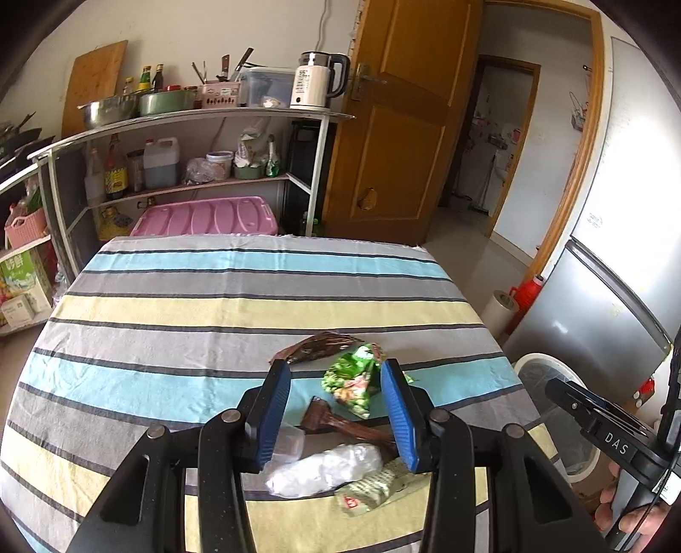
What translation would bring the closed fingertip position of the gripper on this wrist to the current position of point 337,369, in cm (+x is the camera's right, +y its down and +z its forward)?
(0.0, 2.5, 8.3)

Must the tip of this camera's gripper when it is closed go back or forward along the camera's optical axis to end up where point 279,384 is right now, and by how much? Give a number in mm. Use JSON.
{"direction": "back", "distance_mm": 31}

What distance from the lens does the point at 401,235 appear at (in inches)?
60.19

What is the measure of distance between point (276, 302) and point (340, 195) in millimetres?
999

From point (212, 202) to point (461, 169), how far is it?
2.924 m

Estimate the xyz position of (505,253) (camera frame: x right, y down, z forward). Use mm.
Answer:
(1585, -418, 2076)

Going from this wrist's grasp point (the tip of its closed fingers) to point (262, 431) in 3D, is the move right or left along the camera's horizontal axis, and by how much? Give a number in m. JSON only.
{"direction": "left", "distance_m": 0.023}

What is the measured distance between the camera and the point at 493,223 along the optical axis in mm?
2202

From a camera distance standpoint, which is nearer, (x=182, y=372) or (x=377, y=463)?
(x=377, y=463)

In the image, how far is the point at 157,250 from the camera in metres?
0.320

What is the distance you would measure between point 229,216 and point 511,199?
7.834 feet

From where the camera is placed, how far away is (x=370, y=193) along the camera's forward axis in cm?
122.4

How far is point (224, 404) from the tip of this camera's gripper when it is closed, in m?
0.114

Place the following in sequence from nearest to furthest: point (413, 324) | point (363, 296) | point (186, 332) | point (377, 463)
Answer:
point (377, 463) < point (186, 332) < point (413, 324) < point (363, 296)

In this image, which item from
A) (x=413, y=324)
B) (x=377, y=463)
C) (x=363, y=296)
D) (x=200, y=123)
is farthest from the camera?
(x=200, y=123)

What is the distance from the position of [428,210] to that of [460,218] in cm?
131.3

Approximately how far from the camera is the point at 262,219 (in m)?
0.873

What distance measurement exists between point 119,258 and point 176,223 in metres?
0.573

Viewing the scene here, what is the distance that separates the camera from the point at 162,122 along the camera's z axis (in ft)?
1.999

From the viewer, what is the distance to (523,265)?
1954 millimetres

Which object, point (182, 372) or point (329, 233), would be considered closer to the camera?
point (182, 372)

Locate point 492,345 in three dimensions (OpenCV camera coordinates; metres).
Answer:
(0.197, 0.061, 0.288)

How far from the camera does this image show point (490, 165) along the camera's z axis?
2881 millimetres

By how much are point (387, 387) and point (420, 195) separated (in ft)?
4.968

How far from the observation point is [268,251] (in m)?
0.361

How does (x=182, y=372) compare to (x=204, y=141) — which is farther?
(x=204, y=141)

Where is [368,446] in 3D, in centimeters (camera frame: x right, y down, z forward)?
(2.0, 9.8, 15.1)
